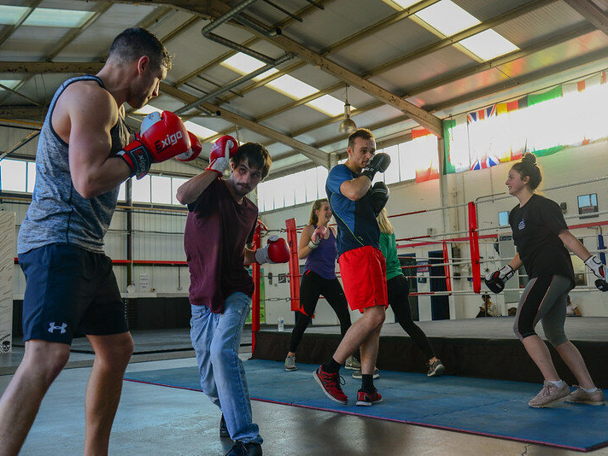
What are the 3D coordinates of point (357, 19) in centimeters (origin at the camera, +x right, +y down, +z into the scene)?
(99, -389, 1027)

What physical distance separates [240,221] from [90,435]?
1.07m

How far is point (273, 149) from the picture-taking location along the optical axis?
668 inches

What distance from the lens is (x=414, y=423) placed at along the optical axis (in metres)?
2.66

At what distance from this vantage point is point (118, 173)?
1519 mm

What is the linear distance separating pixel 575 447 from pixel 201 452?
4.82ft

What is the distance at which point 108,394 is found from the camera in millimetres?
1753

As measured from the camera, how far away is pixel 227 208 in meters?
2.40

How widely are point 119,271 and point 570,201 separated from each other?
13.1m

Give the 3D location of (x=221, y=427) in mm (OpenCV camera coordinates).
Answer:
(-385, 930, 2558)

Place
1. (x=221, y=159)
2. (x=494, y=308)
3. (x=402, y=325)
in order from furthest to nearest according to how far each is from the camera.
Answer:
(x=494, y=308)
(x=402, y=325)
(x=221, y=159)

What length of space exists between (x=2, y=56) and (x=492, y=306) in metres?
11.9

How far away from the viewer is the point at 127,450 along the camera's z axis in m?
2.31

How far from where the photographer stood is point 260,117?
15.0 meters

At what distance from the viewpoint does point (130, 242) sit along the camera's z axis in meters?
17.8

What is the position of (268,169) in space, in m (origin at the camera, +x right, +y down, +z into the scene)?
(-0.17, -0.28, 2.59)

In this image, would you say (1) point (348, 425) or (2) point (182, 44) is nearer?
(1) point (348, 425)

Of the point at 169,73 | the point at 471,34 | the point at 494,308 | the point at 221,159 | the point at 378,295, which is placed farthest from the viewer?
the point at 169,73

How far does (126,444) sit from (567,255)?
250 centimetres

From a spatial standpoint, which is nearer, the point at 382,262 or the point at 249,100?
the point at 382,262

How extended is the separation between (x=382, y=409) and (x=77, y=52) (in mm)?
12089

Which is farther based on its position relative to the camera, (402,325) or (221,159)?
(402,325)

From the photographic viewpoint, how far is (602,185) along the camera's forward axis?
10507mm
